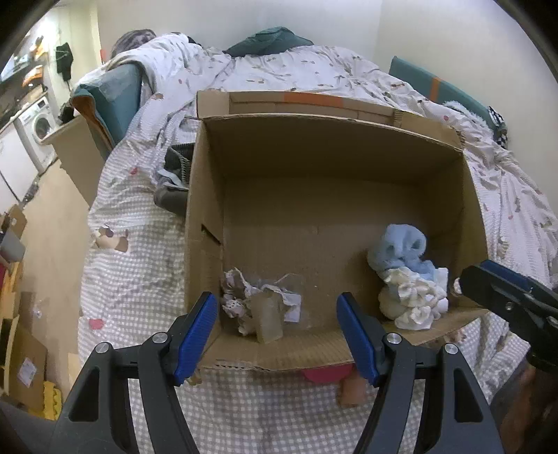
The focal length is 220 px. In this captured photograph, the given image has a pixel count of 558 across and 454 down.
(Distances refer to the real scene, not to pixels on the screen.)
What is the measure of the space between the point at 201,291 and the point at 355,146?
18.6 cm

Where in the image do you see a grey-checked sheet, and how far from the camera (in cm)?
(139, 265), 23.2 cm

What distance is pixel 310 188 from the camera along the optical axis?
24.8cm

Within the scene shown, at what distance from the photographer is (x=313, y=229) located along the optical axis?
0.780 ft

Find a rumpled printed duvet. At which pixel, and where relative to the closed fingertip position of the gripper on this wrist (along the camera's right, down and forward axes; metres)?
[279, 70], offset (0.013, -0.850, 0.687)

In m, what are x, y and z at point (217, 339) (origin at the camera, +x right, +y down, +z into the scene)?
(-0.052, 0.090, 0.170)

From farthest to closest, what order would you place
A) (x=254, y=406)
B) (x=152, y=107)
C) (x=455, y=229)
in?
(x=152, y=107), (x=455, y=229), (x=254, y=406)

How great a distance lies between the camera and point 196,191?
0.14 m

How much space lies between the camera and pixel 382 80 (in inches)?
31.92

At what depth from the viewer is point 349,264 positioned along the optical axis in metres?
0.23

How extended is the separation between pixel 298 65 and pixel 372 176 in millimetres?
1003

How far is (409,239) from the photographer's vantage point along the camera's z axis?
0.19 meters

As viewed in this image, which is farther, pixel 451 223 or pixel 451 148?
pixel 451 223

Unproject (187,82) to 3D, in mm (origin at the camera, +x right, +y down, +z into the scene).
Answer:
(-288, -502, 521)

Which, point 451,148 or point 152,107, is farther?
point 152,107

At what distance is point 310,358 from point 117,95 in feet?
1.87

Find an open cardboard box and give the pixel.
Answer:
[334, 167]

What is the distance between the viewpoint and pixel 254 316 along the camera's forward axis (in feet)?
0.58

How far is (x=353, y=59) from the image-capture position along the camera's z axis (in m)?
0.93

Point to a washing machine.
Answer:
[38,126]

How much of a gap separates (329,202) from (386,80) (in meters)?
1.11
